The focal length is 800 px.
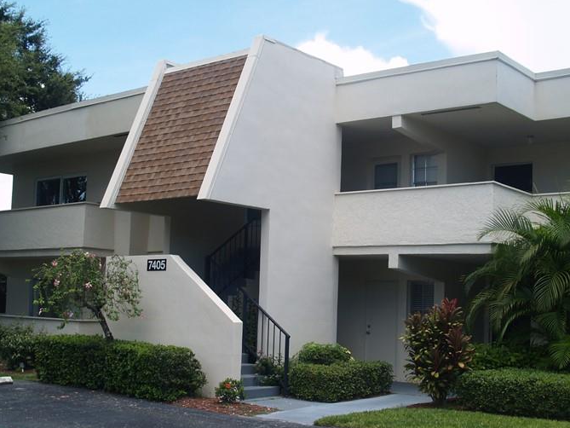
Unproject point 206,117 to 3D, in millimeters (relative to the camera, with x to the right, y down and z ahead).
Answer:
(-1561, -1918, 16034)

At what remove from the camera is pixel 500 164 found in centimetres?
1910

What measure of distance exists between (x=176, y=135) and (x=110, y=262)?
9.48 feet

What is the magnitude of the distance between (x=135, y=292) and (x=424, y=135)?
693 centimetres

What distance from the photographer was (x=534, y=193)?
681 inches

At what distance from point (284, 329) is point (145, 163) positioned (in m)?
4.49

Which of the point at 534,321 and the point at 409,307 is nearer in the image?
the point at 534,321

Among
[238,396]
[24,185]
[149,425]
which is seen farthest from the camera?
[24,185]

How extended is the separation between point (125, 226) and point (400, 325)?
7.14m

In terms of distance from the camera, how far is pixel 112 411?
12.5 m

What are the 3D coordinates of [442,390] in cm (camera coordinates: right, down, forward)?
(266, 297, 1337)

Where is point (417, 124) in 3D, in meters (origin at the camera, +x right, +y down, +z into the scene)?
(2.80, -1.87, 16.97)

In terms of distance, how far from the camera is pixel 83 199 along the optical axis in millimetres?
22161

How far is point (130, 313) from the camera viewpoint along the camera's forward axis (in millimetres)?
15556

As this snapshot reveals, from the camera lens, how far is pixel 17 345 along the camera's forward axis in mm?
17458

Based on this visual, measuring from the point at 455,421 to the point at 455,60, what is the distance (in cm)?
745

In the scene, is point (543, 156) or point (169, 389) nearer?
point (169, 389)

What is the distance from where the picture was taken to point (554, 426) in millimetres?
11206

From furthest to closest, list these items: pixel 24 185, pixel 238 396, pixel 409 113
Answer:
pixel 24 185 > pixel 409 113 > pixel 238 396

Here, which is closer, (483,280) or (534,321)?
(534,321)

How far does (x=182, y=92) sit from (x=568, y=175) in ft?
28.5

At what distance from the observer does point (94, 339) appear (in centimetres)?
1518

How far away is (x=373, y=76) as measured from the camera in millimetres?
17044
